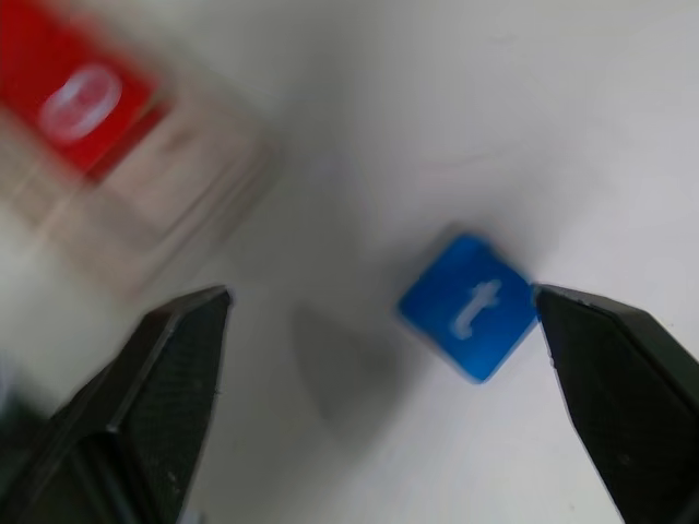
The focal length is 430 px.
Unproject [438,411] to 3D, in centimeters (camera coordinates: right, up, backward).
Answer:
(2.9, -4.5, -13.0)

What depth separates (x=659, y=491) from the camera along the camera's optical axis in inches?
2.51

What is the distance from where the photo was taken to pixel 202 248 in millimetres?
138

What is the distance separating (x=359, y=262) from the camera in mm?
141

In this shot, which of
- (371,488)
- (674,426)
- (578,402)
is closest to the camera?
(674,426)

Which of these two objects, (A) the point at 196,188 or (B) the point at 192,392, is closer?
(B) the point at 192,392

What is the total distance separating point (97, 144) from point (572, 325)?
0.13 m

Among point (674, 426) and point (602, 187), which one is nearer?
point (674, 426)

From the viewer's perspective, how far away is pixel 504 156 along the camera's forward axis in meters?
0.14

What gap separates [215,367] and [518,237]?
10.0 centimetres

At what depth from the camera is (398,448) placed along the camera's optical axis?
130 mm

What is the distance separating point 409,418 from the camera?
5.13 inches

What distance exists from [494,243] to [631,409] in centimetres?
7.5

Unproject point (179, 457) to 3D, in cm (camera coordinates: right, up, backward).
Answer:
(-2.7, -3.3, -7.1)

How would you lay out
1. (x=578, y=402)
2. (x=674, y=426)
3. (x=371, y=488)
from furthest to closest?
(x=371, y=488), (x=578, y=402), (x=674, y=426)

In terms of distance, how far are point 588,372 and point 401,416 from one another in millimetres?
63

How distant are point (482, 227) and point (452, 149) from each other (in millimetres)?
29

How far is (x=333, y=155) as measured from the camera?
0.480 feet

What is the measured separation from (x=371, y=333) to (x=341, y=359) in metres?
0.01

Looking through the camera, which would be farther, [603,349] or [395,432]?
[395,432]

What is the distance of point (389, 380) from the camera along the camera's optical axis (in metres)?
0.13

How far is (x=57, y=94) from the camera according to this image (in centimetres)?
12.1

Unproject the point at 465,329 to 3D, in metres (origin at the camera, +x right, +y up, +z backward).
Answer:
(0.033, -0.019, -0.118)
